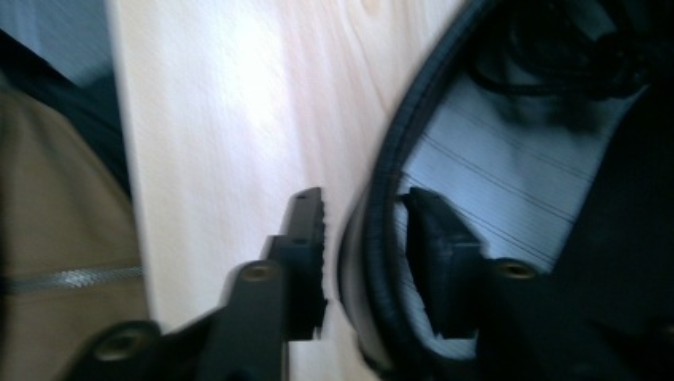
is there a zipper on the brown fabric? Yes, a metallic-looking one
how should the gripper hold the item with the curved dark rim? Pinch the rim gently, one finger inside
From this vantage point, how far off is the point at (491, 191) (centimetres)? 15.0 cm
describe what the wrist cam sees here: Two black gripper fingers sit on either side of the curved dark rim of an open, soft-looking item with a pale lined interior and a black cord inside. It's over a light wood surface. On the left, past the edge of the wood, there's brown fabric with a zipper.
